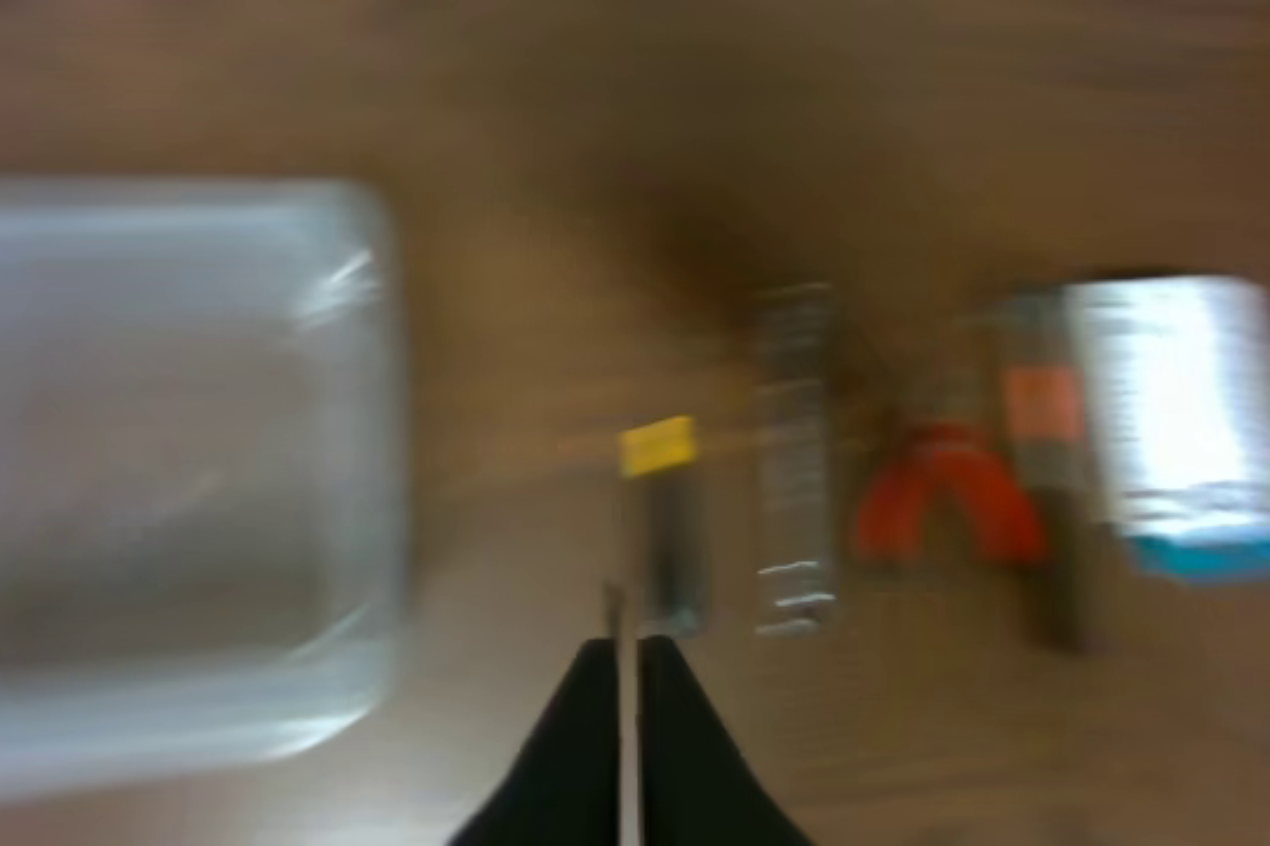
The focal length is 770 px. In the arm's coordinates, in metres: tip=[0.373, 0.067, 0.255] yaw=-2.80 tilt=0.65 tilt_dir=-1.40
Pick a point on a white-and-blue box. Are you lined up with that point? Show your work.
White-and-blue box: pixel (1188, 424)
Where the gripper would land if it went straight down: (556, 612)
Error right in the image ≈ 0.328 m
Error up in the image ≈ 0.097 m
Image right, in the arm's axes = (cos(yaw), sin(yaw)) = (cos(-2.80), sin(-2.80)) = (-0.942, -0.335)
Image up, in the arm's axes = (-sin(yaw), cos(yaw)) = (0.335, -0.942)
Move = error right × image right + error up × image up = 0.328 × (-0.942, -0.335) + 0.097 × (0.335, -0.942) = (-0.276, -0.201) m
Target = tip + move = (0.373, 0.067) + (-0.276, -0.201) = (0.097, -0.134) m
Distance to move = √((-0.276)² + (-0.201)²) = 0.341 m
Lined up (within 0.02 m)? 0.341 ≥ 0.02, so no
